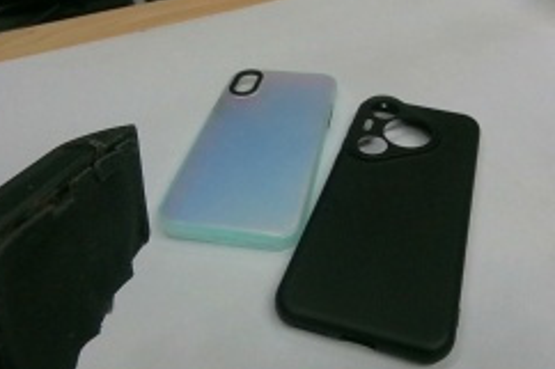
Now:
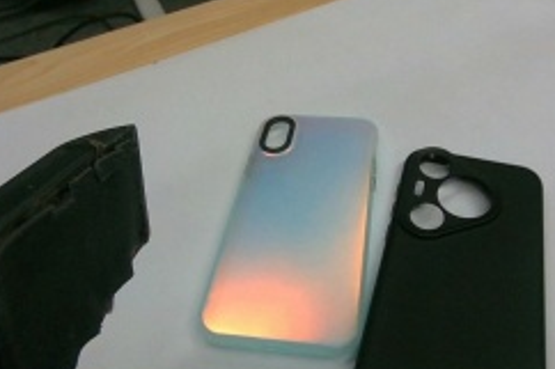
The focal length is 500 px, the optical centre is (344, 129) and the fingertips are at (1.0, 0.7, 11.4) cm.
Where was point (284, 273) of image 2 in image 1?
[240, 182]
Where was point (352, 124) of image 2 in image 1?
[314, 78]
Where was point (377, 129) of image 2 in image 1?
[336, 82]
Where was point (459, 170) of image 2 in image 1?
[406, 114]
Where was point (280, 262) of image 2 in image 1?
[238, 173]
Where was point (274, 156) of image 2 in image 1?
[241, 99]
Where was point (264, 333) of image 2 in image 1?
[218, 224]
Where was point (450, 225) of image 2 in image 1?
[391, 152]
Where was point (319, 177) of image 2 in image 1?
[280, 114]
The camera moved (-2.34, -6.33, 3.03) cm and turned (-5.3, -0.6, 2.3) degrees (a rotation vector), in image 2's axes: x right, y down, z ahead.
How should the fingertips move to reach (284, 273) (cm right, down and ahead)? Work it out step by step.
In image 1: (240, 182)
Lens distortion: small
Corrected for the turn = (240, 182) rotated by (5.3, 0.6, -2.3) degrees = (247, 139)
Parallax in y = 139 − 273 = -134 px
Pixels from centre = 139 − 129 = 10 px
Depth = (focal length × move down − pixels from centre × move ahead) ÷ parallax = (500 × (-6.33) − 10 × 3.03) ÷ (-134) = (-3165 − 30.3) ÷ (-134) = -3195.3 ÷ (-134) = 23.8 cm
Right of the camera = (x − centre x) × depth ÷ focal length = (284 − 344) × 23.8 ÷ 500 = -2.9 cm
Down from the camera = (y − centre y) × depth ÷ focal length = (273 − 129) × 23.8 ÷ 500 = 6.9 cm
From the fingertips = (right, down, depth) − fingertips = (-2.9, 6.9, 23.8) − (1.0, 0.7, 11.4) = (-3.9, 6.2, 12.4) cm
Between the fingers? no
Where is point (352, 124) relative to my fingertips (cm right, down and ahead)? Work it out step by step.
In image 1: (314, 78)
Lens distortion: small
Corrected for the turn = (314, 78) rotated by (5.3, 0.6, -2.3) degrees = (316, 32)
Parallax in y = 32 − 124 = -92 px
Pixels from centre = 32 − 129 = -97 px
Depth = (focal length × move down − pixels from centre × move ahead) ÷ parallax = (500 × (-6.33) − (-97) × 3.03) ÷ (-92) = (-3165 − (-293.91)) ÷ (-92) = -2871.09 ÷ (-92) = 31.2 cm
Right of the camera = (x − centre x) × depth ÷ focal length = (352 − 344) × 31.2 ÷ 500 = 0.5 cm
Down from the camera = (y − centre y) × depth ÷ focal length = (124 − 129) × 31.2 ÷ 500 = -0.3 cm
From the fingertips = (right, down, depth) − fingertips = (0.5, -0.3, 31.2) − (1.0, 0.7, 11.4) = (-0.5, -1.0, 19.8) cm
Between the fingers? no
